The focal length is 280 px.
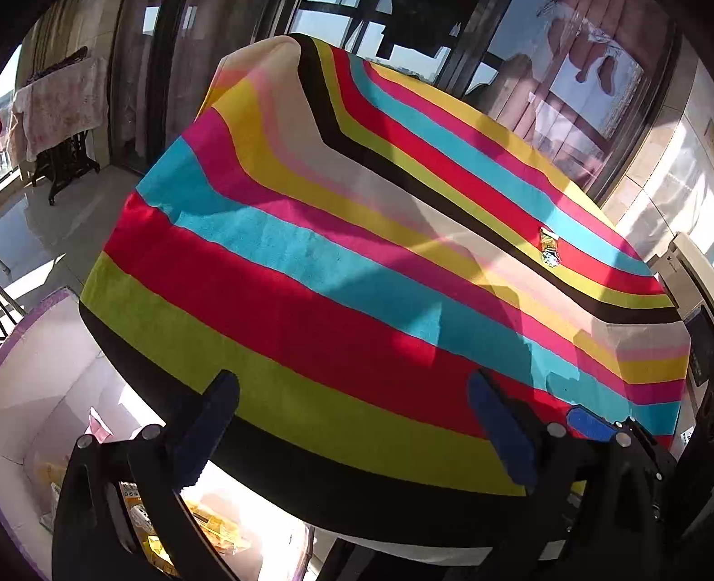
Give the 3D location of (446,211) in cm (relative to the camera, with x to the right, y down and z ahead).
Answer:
(13.8, -12.2, 40.3)

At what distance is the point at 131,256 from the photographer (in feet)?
0.561

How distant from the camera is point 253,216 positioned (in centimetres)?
25.0

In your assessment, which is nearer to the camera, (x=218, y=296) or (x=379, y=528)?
(x=379, y=528)

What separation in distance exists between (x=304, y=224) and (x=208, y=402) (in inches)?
8.44

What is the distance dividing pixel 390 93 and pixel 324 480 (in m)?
0.591

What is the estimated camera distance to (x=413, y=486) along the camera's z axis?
0.141 meters

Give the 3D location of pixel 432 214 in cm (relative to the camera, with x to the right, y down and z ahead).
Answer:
(10.8, -10.9, 37.9)

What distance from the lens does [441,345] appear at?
224 millimetres

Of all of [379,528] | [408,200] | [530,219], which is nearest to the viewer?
[379,528]

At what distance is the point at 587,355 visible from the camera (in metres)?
0.308

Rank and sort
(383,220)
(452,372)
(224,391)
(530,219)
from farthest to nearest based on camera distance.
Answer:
(530,219) > (383,220) > (452,372) > (224,391)

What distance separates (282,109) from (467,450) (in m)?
0.387

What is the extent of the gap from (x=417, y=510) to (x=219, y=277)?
21.3cm

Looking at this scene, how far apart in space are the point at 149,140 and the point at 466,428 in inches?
63.11

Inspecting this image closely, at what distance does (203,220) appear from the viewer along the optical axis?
0.737 feet

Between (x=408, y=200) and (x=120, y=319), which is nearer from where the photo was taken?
(x=120, y=319)

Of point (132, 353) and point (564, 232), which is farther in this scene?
point (564, 232)

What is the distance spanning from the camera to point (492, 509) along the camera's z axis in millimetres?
138

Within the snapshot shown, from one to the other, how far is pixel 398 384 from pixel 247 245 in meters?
0.165

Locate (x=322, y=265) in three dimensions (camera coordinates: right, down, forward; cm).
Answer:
(-3.0, -2.2, 23.8)

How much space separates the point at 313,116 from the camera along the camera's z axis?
0.320 metres

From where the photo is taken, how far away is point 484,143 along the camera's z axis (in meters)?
0.467
